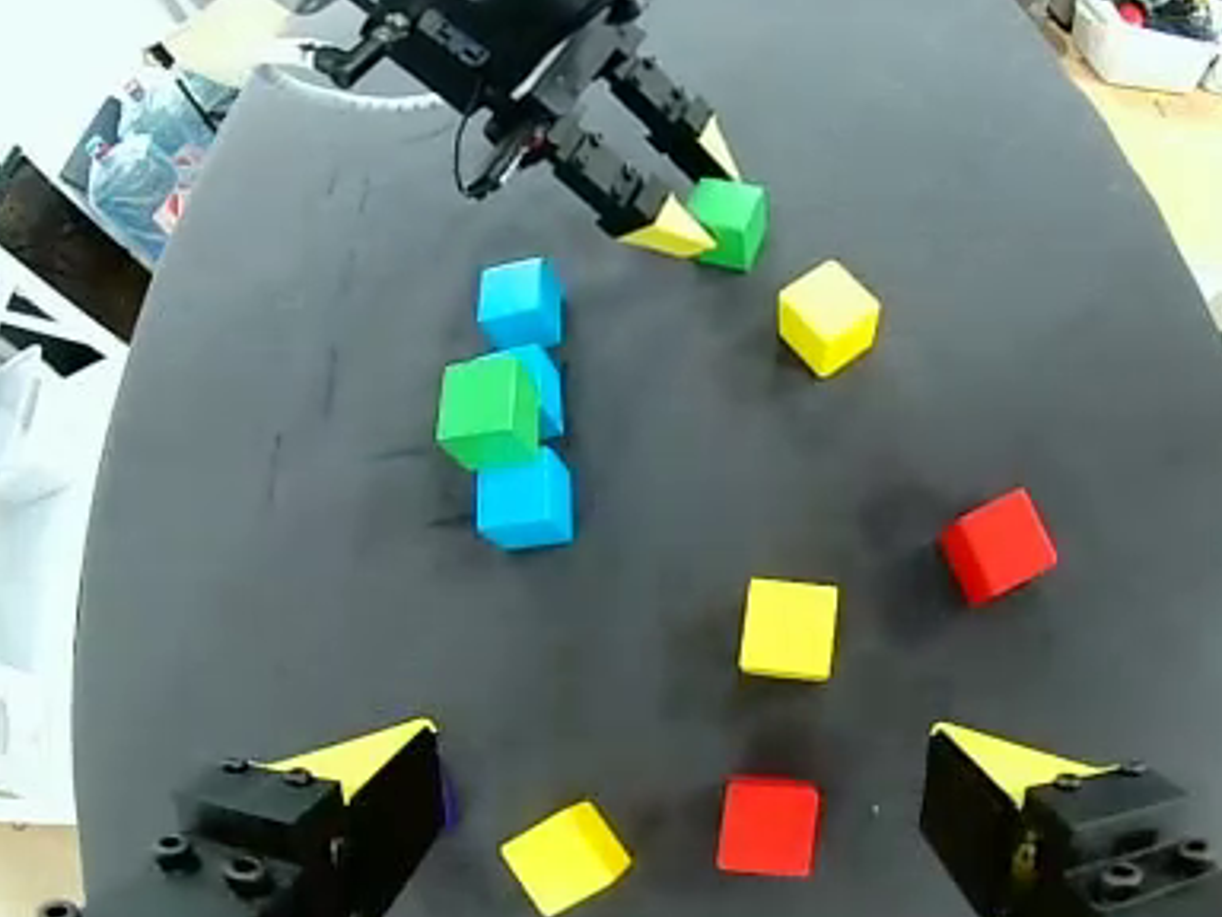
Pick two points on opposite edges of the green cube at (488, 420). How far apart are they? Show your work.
Physical span ≈ 4.1 cm
Edges: (488, 355), (488, 466)
Span in pixels = 466 − 355 = 111 px
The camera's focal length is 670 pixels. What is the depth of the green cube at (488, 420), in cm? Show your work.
Distance from the camera = focal length × physical span ÷ span in pixels = 670 × 4.1 ÷ 111 = 24.7 cm
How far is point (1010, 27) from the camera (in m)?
0.351
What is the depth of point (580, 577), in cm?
26.3
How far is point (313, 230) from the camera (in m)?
0.364
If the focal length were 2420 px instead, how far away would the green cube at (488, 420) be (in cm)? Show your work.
Distance from the camera = focal length × physical span ÷ span in pixels = 2420 × 4.1 ÷ 111 = 89.4 cm
